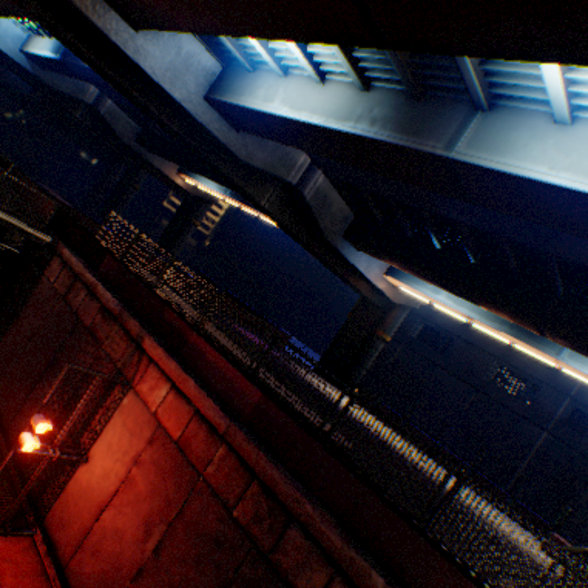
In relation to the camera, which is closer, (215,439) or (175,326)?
(215,439)

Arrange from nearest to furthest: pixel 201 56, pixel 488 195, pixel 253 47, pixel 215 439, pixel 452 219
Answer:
pixel 215 439
pixel 488 195
pixel 253 47
pixel 201 56
pixel 452 219

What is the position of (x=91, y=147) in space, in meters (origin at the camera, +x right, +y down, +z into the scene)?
(-32.93, -23.83, 77.07)

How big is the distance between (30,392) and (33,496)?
365 centimetres

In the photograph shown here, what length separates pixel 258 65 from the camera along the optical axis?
16873 millimetres

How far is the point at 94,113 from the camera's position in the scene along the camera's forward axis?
136 ft

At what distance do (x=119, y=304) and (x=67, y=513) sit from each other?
603 cm

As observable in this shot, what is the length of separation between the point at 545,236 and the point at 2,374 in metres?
20.1

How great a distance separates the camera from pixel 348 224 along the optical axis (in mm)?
26678

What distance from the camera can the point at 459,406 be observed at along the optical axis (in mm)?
41120

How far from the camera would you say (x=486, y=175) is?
11.2 m

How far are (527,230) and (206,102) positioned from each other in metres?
12.4

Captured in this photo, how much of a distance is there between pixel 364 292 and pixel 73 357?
2108 cm

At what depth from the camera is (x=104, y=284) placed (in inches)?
633

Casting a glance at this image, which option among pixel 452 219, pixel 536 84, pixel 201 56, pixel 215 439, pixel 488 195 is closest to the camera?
pixel 536 84

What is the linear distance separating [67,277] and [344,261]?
1613cm

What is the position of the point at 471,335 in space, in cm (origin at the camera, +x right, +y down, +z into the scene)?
(1457, 341, 4276)

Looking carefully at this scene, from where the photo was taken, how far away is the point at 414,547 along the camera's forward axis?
8504 millimetres

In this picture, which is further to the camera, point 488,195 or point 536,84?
point 488,195

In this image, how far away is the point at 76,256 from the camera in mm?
17613

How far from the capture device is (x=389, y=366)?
45483 millimetres

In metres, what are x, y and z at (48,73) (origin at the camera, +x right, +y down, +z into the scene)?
(-19.15, -17.19, 36.66)

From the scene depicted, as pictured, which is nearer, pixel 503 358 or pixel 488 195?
pixel 488 195
